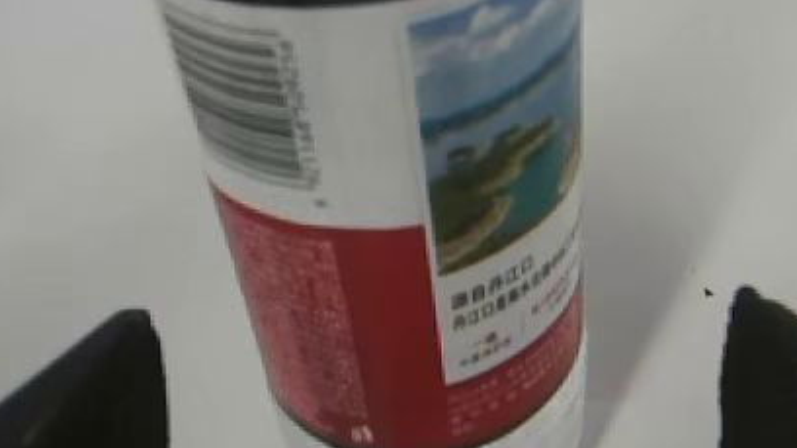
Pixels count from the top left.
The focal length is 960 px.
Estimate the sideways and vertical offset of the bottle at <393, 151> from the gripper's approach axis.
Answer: left by 6 mm, then up by 23 mm
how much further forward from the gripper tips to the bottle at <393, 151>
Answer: 16 mm
